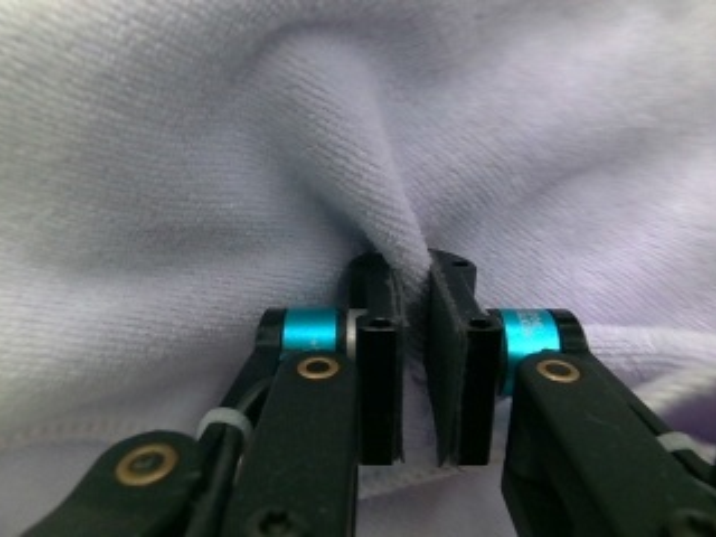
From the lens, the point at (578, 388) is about 6.7 cm away.
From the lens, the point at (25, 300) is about 9.1 cm away.
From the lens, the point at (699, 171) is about 14.7 cm away.
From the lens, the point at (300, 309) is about 8.9 cm away.
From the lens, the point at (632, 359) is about 12.1 cm away.
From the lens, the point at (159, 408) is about 10.8 cm away.
